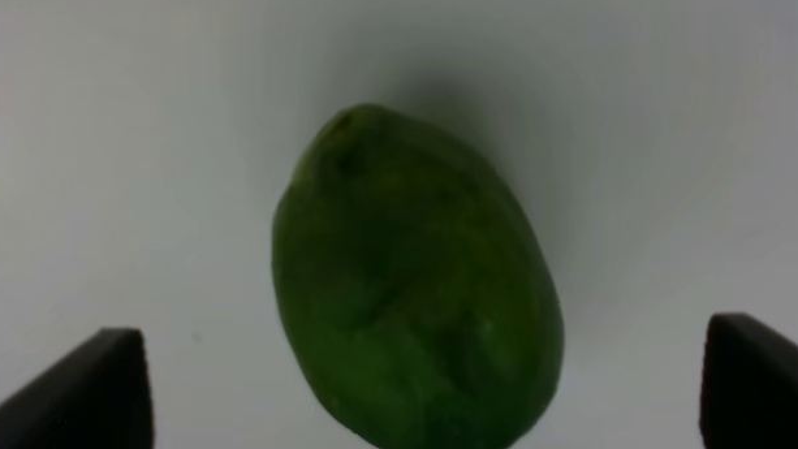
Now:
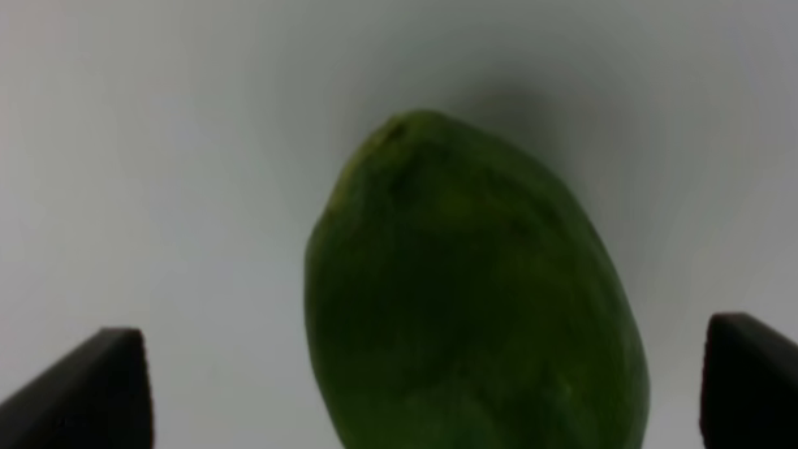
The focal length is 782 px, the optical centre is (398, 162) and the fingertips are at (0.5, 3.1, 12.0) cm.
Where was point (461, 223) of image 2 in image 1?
[395, 192]
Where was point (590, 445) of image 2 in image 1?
[509, 371]
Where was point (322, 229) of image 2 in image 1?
[285, 203]
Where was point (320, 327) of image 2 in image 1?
[284, 280]
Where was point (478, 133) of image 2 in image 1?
[410, 121]
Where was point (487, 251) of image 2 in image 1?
[416, 214]
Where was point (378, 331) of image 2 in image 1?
[329, 280]
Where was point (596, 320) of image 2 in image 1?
[509, 269]
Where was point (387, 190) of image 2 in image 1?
[336, 167]
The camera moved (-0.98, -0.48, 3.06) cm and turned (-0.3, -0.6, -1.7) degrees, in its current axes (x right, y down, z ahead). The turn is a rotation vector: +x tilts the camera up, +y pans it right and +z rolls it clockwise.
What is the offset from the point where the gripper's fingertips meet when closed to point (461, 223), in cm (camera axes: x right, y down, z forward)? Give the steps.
Same point in image 1: (395, 192)
Lens distortion: small
Without the rotation = (395, 192) rotated by (0.3, 0.6, 1.7) degrees = (402, 188)
Shift in x = 402 - 461 = -59 px
Pixels from centre = 402 - 398 = 4 px
Depth = (focal length * move right - pixels from centre * move ahead) / shift = (782 * (-0.98) - 4 * 3.06) / (-59) = (-766.36 - 12.24) / (-59) = -778.6 / (-59) = 13.2 cm
Right of the camera = (x - centre x) * depth / focal length = (461 - 398) * 13.2 / 782 = 1.1 cm
Down from the camera = (y - centre y) * depth / focal length = (223 - 162) * 13.2 / 782 = 1.0 cm
Offset = (right, down, depth) - fingertips = (1.1, 1.0, 13.2) - (0.5, 3.1, 12.0) = (0.6, -2.1, 1.2) cm
Between the fingers? no
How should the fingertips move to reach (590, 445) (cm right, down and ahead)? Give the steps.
Same point in image 1: (509, 371)
Lens distortion: small
Without the rotation = (509, 371) rotated by (0.3, 0.6, 1.7) degrees = (511, 370)
Shift in x = 511 - 590 = -79 px
Pixels from centre = 511 - 398 = 113 px
Depth = (focal length * move right - pixels from centre * move ahead) / shift = (782 * (-0.98) - 113 * 3.06) / (-79) = (-766.36 - 345.78) / (-79) = -1112.14 / (-79) = 14.1 cm
Right of the camera = (x - centre x) * depth / focal length = (590 - 398) * 14.1 / 782 = 3.5 cm
Down from the camera = (y - centre y) * depth / focal length = (445 - 162) * 14.1 / 782 = 5.1 cm
Offset = (right, down, depth) - fingertips = (3.5, 5.1, 14.1) - (0.5, 3.1, 12.0) = (3.0, 2.0, 2.1) cm
Between the fingers? no
